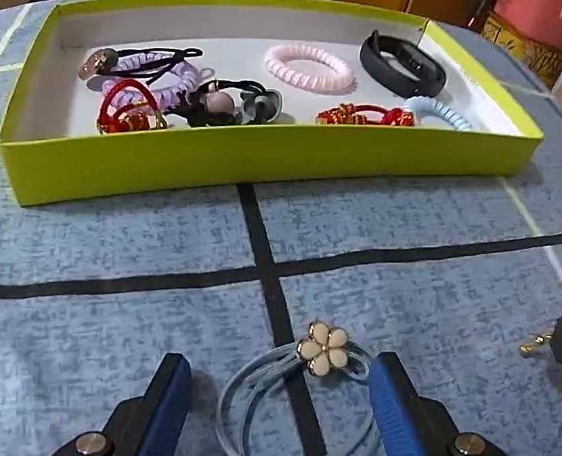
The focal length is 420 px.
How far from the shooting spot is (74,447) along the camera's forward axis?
0.225 feet

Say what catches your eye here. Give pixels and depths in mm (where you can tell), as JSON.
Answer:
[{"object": "black band", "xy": [403, 64]}, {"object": "pink coil", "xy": [309, 67], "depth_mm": 250}, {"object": "grey-blue hair tie", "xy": [285, 433]}, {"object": "green tray", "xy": [271, 162], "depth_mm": 168}, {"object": "blue cloth", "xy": [14, 331], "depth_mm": 114}]

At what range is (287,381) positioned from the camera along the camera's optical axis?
12.5cm

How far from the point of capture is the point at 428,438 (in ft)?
0.250

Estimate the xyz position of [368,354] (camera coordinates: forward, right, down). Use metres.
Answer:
(0.133, 0.029, 0.042)

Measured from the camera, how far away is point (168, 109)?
180 millimetres

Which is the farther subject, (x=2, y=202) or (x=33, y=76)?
(x=33, y=76)

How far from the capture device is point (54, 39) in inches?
8.15

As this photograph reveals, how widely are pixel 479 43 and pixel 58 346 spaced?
1.467 ft

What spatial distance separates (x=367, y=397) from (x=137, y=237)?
0.099m

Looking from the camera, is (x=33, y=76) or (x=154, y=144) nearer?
(x=154, y=144)

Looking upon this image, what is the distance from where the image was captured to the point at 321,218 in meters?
0.171

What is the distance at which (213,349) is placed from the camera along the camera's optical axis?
12.6 cm

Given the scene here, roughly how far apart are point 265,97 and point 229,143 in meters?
0.052

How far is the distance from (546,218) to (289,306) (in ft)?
0.554

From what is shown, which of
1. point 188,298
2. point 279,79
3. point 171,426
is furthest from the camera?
point 279,79

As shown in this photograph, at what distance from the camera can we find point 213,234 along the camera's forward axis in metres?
0.156

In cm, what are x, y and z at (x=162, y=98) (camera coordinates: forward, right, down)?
(19.3, -5.8, -6.4)
